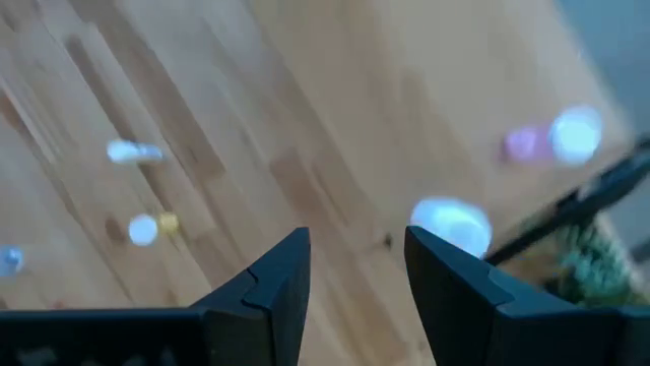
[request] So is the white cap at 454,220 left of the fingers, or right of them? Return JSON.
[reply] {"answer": "right"}
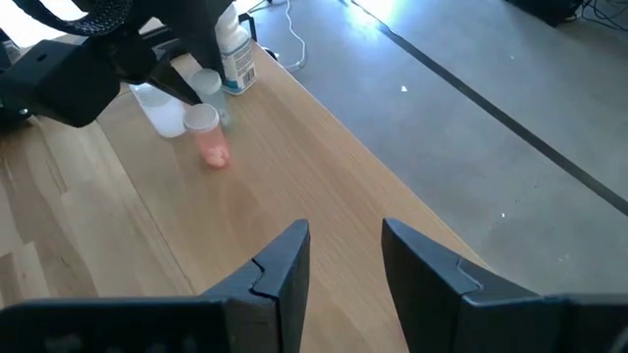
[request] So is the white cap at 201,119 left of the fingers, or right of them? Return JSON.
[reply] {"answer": "left"}
